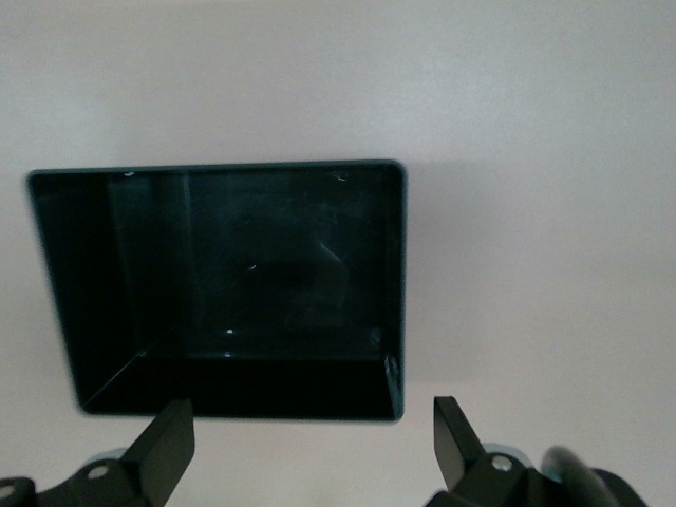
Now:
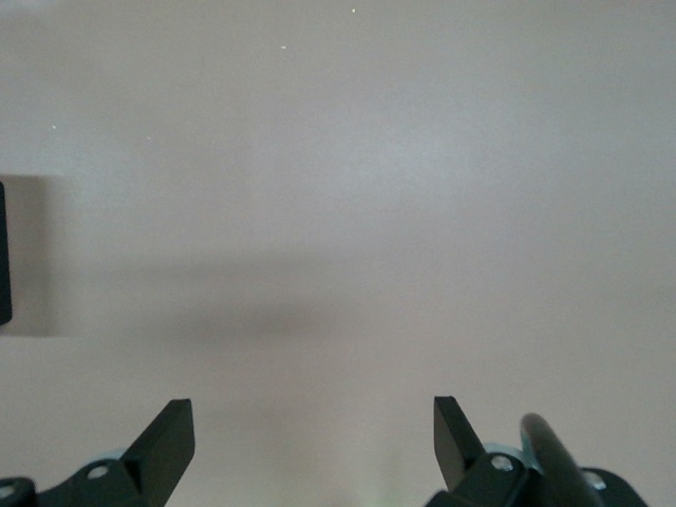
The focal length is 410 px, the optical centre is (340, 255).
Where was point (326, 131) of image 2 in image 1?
[216, 109]
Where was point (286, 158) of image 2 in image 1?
[163, 149]
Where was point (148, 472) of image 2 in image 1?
on the gripper
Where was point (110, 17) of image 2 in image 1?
out of view
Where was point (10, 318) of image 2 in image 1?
out of view
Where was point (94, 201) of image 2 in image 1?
out of view
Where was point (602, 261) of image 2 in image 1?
[619, 307]
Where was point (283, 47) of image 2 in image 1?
out of view
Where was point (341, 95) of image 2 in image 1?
[235, 54]
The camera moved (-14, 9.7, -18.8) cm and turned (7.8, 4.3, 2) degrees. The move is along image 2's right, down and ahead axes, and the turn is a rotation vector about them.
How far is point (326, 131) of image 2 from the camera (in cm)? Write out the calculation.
Match in image 1: (216, 109)
Lens distortion: small
With the camera's turn undone = (216, 109) rotated by (-7.8, -4.3, -2) degrees = (183, 171)
Shift in x = 183 - 326 = -143 px
Pixels from centre = 183 - 340 = -157 px
Depth = (focal length · move right - pixels from centre · move ahead) / shift = (410 · (-14) - (-157) · (-18.8)) / (-143) = (-5740 - 2951.6) / (-143) = -8691.6 / (-143) = 60.8 cm
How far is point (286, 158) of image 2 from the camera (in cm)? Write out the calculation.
Match in image 1: (163, 149)
Lens distortion: small
With the camera's turn undone = (163, 149) rotated by (-7.8, -4.3, -2) degrees = (127, 211)
Shift in x = 127 - 286 = -159 px
Pixels from centre = 127 - 340 = -213 px
Depth = (focal length · move right - pixels from centre · move ahead) / shift = (410 · (-14) - (-213) · (-18.8)) / (-159) = (-5740 - 4004.4) / (-159) = -9744.4 / (-159) = 61.3 cm
